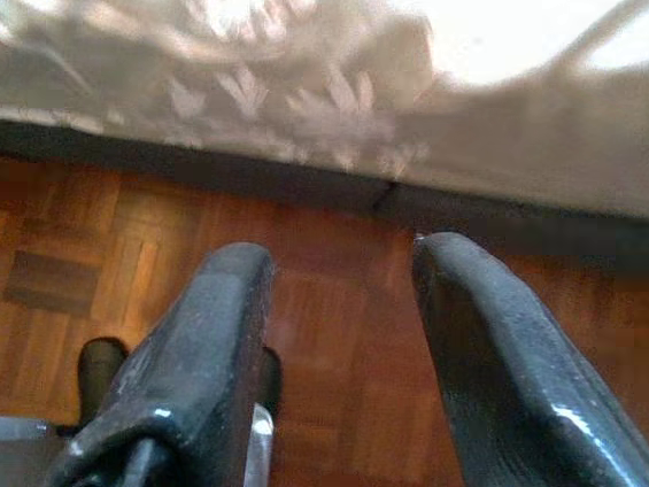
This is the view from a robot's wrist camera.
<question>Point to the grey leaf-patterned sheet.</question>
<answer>(299,100)</answer>
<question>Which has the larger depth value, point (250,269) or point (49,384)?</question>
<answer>Point (49,384) lies farther out.</answer>
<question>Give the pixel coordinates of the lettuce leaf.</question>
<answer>I don't see a lettuce leaf.</answer>
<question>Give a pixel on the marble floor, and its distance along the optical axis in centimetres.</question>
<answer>I don't see the marble floor anywhere in the frame.</answer>
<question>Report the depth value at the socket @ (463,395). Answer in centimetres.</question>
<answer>This image doesn't seem to have a socket in it.</answer>
